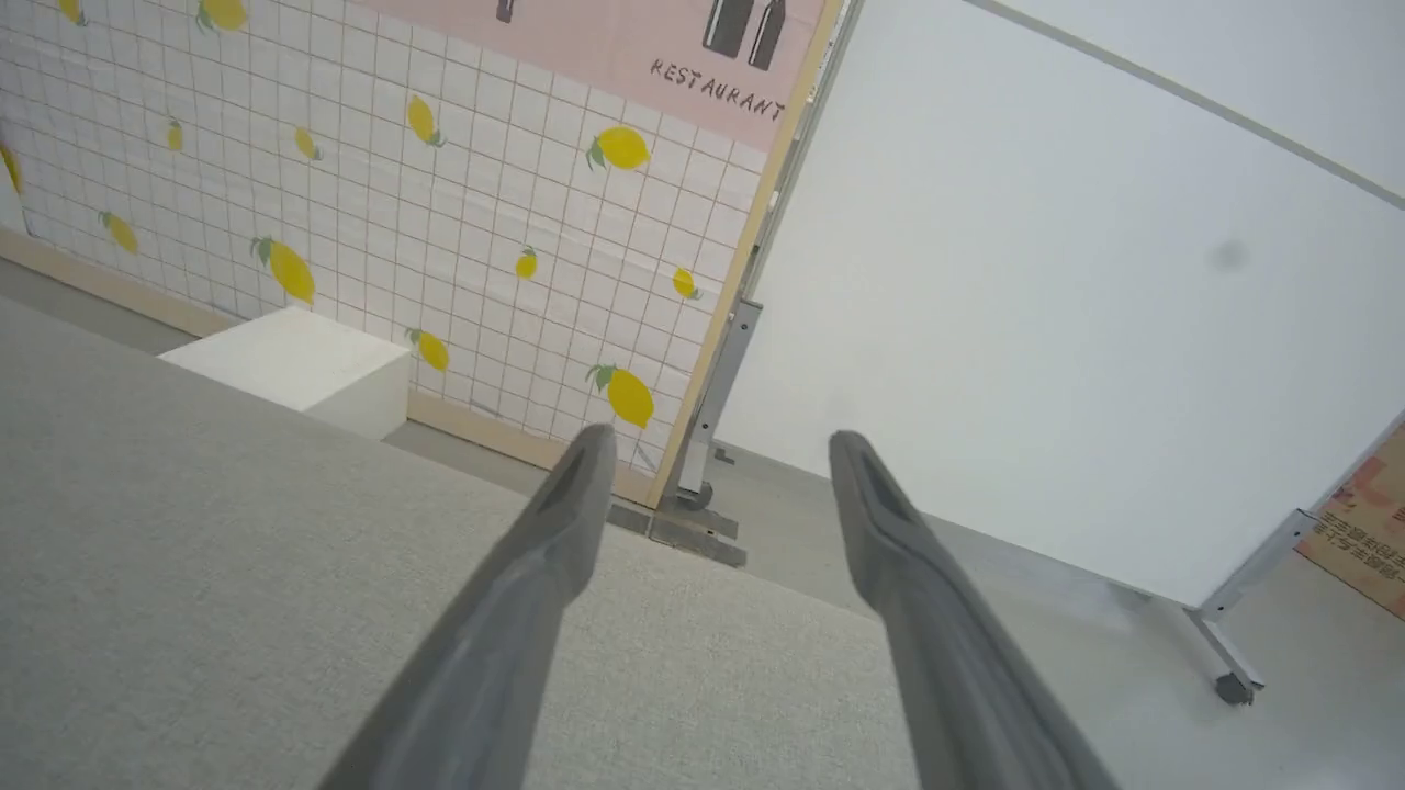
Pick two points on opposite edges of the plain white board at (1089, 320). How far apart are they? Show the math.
Physical size ~ 81.1 cm
Edges: (1011, 542), (1170, 95)
Size in the image = sqrt((1170 - 1011)**2 + (542 - 95)**2) = 474 px
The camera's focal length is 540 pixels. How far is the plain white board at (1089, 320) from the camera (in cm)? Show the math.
Distance = focal length * physical size / size in the image = 540 * 81.1 / 474 = 92.4 cm
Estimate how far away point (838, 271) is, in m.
0.912
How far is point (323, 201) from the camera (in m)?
0.800
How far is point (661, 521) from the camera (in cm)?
92.7
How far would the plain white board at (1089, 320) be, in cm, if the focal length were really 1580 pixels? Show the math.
Distance = focal length * physical size / size in the image = 1580 * 81.1 / 474 = 270.3 cm
